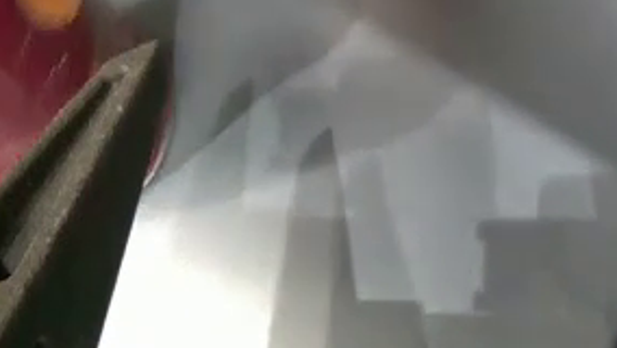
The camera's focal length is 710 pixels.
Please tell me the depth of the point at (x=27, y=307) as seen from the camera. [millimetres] 78 mm
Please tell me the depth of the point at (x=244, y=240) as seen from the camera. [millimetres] 218 mm
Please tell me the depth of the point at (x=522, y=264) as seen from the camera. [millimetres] 206 mm
